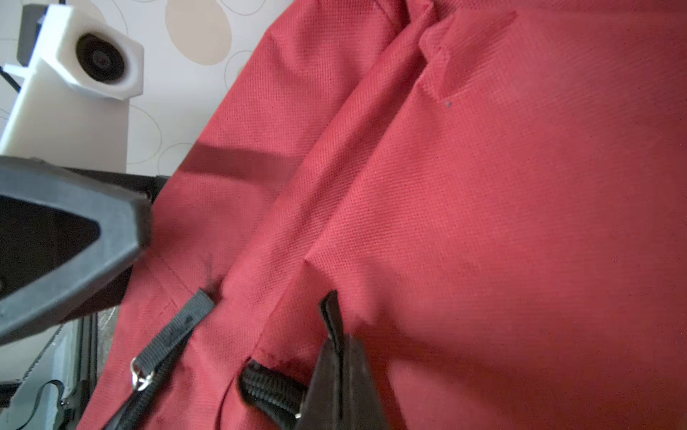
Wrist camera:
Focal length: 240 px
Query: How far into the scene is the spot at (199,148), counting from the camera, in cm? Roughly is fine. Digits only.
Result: 13
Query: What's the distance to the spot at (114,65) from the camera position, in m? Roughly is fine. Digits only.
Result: 0.13
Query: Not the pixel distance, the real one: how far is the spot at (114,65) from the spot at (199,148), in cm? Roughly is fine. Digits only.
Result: 6
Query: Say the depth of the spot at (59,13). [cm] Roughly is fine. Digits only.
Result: 11
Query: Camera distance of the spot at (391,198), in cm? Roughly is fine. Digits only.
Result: 10
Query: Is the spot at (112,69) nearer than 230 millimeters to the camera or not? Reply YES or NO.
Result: YES.
